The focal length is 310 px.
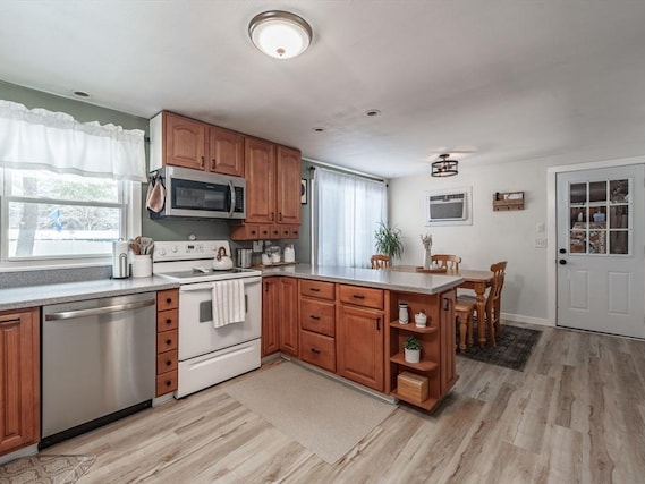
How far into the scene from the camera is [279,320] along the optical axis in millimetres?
3107

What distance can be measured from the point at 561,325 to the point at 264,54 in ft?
15.6

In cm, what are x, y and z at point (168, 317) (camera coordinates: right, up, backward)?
(-115, -57, -232)

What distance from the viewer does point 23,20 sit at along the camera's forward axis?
154cm

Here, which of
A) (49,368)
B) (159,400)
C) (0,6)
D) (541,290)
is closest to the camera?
(0,6)

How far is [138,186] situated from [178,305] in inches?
46.5

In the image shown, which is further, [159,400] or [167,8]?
[159,400]

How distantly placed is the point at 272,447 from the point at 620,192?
4721 mm

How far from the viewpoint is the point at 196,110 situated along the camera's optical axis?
2642 millimetres

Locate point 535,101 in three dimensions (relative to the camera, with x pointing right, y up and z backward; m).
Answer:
(1.67, 1.10, -2.49)

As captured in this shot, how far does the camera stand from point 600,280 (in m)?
3.96

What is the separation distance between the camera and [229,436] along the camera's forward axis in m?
1.96

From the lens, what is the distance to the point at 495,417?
2166mm

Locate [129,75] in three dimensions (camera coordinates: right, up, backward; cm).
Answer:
(-128, 111, -207)

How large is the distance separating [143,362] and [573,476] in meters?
2.64

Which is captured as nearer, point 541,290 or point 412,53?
point 412,53

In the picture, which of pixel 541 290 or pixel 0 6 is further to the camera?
pixel 541 290

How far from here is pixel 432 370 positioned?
2.26m

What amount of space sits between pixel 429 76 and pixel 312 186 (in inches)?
96.8

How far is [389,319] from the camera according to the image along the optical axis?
2.31 metres

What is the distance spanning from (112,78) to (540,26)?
2.58 metres

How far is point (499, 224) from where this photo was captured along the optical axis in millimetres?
4655

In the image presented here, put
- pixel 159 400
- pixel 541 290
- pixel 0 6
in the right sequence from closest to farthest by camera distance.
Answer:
pixel 0 6, pixel 159 400, pixel 541 290
